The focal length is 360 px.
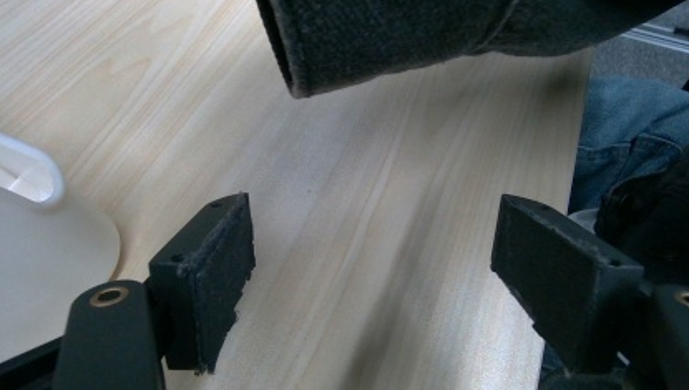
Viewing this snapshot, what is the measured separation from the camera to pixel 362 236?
0.16 m

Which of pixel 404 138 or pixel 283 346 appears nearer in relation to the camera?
pixel 283 346

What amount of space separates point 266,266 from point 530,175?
0.432 ft

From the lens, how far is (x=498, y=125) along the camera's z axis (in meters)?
0.19

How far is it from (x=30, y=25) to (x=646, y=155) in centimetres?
42.6

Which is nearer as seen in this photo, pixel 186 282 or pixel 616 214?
pixel 186 282

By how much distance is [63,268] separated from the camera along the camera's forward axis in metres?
0.13

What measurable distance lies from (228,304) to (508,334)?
0.372ft

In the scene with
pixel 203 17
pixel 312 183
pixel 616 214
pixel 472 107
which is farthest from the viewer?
pixel 616 214

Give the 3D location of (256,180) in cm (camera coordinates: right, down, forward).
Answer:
(-4.2, -0.7, 17.4)

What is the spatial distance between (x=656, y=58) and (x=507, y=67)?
52.78 inches

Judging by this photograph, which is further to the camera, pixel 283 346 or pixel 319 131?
pixel 319 131

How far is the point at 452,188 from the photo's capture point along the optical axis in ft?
0.56

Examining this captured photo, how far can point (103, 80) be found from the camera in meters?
0.20

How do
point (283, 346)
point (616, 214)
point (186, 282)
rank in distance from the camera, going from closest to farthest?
point (186, 282), point (283, 346), point (616, 214)

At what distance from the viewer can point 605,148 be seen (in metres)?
0.27

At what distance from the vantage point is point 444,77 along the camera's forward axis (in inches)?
8.00

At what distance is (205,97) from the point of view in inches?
7.76

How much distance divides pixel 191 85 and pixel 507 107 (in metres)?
0.17

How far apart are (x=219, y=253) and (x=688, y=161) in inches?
12.57

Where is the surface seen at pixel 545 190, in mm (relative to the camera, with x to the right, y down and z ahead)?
(95, -2, 171)

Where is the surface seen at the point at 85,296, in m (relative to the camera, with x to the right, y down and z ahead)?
(-0.047, 0.018, 0.064)

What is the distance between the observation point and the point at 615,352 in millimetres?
70
